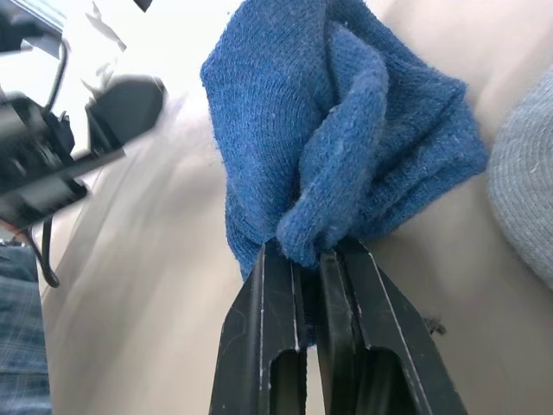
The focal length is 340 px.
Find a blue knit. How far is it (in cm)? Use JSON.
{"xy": [342, 134], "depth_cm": 7.1}
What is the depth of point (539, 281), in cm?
7.6
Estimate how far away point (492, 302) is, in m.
0.08
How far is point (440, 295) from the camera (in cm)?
8.8
